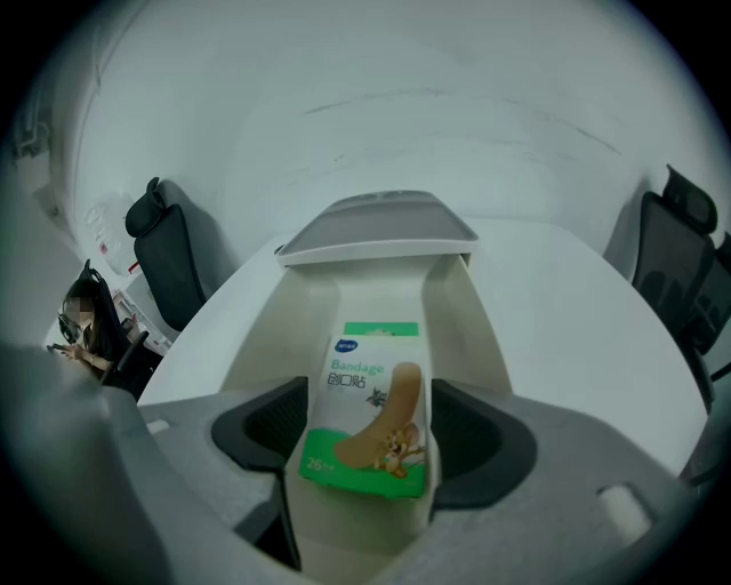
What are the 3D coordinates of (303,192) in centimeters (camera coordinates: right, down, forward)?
(-17.7, -27.6, 42.4)

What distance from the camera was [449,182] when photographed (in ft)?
1.221

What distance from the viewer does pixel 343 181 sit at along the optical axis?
0.401 m

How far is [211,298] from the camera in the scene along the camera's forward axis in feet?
0.952

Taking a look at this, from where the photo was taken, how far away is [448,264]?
0.549ft

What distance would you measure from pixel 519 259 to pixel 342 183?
43.7cm

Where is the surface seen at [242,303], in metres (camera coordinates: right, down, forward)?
(-0.221, 0.020, 0.268)

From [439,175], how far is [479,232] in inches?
6.93

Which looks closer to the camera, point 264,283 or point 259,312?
point 259,312

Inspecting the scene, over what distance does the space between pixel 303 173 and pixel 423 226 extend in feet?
1.323

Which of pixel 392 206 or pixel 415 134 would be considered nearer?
pixel 392 206

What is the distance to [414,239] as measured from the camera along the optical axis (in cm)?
14.1

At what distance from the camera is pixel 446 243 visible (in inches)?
5.41

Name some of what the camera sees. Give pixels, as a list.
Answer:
- box [368,400]

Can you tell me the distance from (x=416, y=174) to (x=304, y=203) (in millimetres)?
313

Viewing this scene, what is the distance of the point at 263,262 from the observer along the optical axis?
375 millimetres

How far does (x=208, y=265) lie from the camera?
2.038ft

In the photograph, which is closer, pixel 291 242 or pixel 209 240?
pixel 291 242
